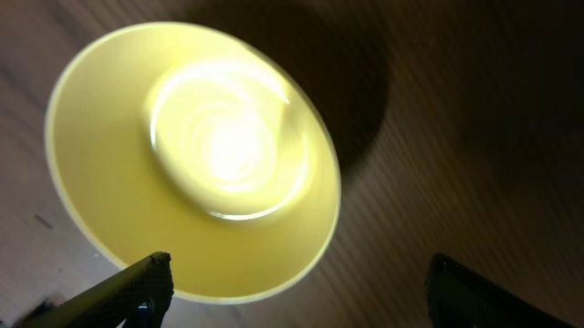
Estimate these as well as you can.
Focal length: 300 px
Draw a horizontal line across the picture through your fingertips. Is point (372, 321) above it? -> no
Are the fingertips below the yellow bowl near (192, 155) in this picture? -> yes
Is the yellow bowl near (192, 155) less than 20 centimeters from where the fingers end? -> yes
